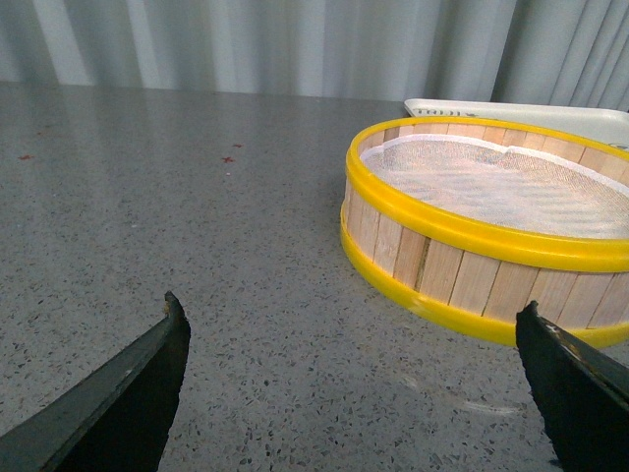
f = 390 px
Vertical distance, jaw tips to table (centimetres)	8.4
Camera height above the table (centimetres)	15.5
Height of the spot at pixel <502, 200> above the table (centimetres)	2.9
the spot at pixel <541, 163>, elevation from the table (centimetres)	4.0
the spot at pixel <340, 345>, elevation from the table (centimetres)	0.0
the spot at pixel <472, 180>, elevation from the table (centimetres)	2.9
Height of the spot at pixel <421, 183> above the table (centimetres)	3.0
